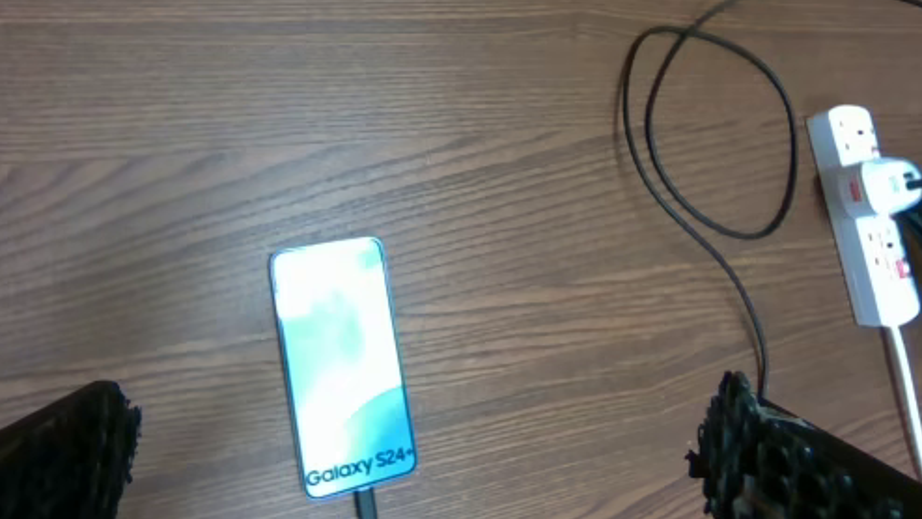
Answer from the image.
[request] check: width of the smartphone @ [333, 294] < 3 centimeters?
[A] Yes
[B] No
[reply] B
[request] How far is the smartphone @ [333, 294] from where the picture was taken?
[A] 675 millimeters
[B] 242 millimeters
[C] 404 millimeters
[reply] C
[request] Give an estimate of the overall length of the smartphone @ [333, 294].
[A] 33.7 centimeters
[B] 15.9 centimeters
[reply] B
